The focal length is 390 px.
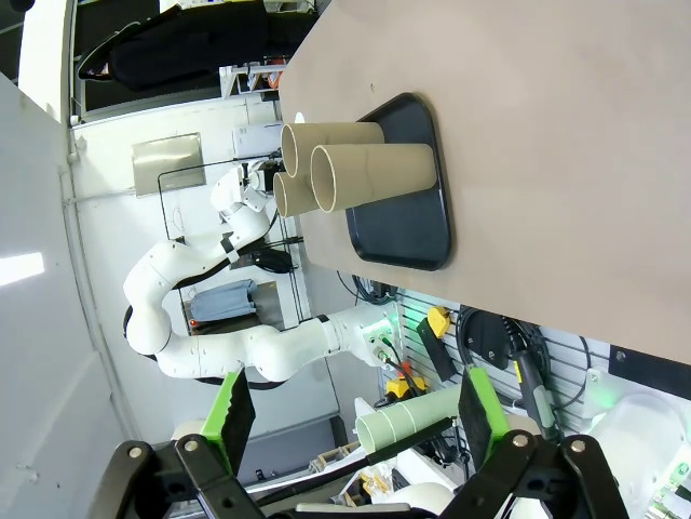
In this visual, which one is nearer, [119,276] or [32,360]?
[32,360]

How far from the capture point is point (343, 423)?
473.1 cm

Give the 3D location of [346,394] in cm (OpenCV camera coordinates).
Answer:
(-2.4, 138.4, 419.8)

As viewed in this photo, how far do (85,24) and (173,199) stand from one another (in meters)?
2.50

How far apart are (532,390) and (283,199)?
53.4 centimetres

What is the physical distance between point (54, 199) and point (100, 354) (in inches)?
67.63

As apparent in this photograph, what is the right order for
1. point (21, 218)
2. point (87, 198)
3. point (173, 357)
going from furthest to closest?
point (87, 198) > point (21, 218) > point (173, 357)

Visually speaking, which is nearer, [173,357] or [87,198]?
[173,357]

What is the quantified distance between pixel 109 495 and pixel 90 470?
355.5 cm

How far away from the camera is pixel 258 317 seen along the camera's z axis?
441.9 centimetres

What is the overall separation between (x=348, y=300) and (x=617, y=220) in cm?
320.0

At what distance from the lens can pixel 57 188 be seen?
3142 mm

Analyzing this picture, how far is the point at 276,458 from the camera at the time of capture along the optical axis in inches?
190.80

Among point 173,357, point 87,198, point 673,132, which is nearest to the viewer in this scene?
point 673,132

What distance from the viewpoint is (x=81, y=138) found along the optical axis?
3545 mm

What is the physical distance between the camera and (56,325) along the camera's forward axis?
2.68 metres

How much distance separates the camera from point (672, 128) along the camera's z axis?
0.705 ft

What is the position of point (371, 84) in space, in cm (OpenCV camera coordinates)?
(4.1, -31.6, 62.2)

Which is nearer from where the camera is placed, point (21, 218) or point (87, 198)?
point (21, 218)

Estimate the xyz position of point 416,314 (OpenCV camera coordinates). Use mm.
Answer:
(169, 112, 958)

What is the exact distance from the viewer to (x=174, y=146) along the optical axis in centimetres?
392.8

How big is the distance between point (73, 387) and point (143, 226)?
1.91 m

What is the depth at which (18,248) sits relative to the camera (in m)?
2.21
